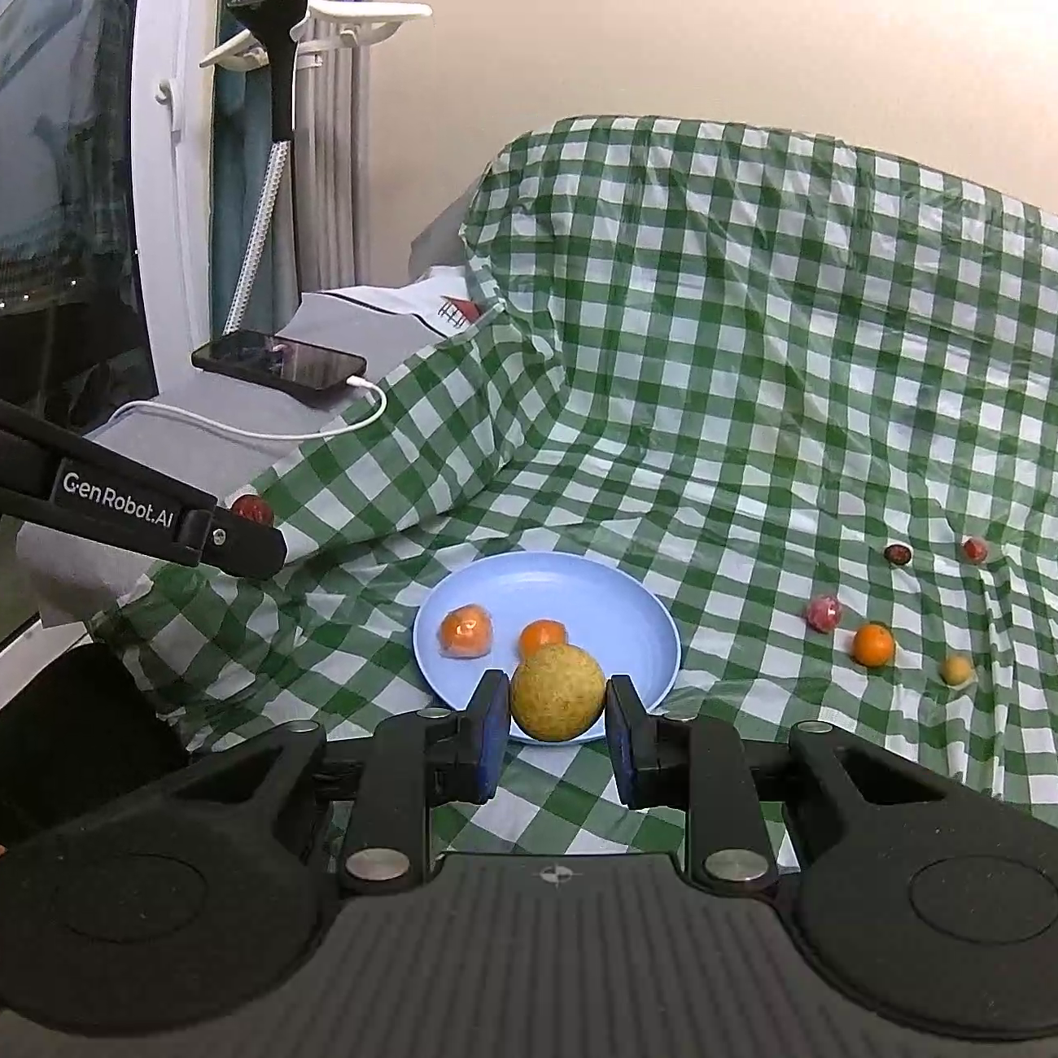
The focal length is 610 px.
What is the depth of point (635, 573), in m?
0.565
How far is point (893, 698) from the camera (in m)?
0.444
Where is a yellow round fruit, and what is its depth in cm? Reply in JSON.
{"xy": [557, 692], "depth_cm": 13.3}
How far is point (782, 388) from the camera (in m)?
0.696
